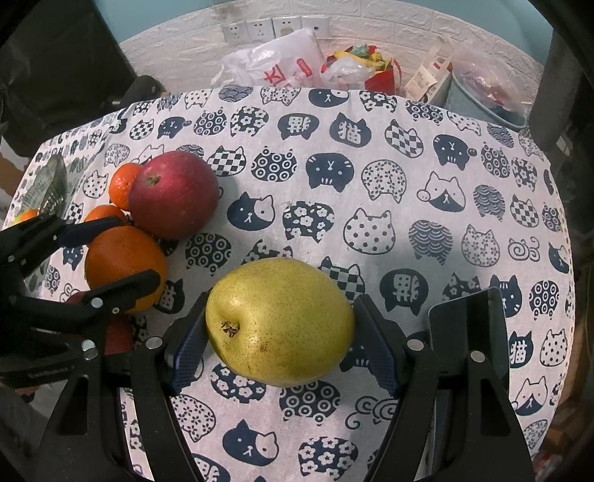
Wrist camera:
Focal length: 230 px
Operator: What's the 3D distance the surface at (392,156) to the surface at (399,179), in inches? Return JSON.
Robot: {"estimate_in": 0.8}
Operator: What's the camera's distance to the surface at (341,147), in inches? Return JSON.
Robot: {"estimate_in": 7.5}
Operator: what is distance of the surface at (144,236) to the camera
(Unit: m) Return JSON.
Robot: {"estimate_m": 0.152}
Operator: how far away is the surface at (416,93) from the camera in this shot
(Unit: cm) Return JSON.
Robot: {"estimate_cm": 49.2}
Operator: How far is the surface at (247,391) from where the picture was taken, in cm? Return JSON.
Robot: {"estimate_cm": 13.8}
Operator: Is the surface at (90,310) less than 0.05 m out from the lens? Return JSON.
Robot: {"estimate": false}
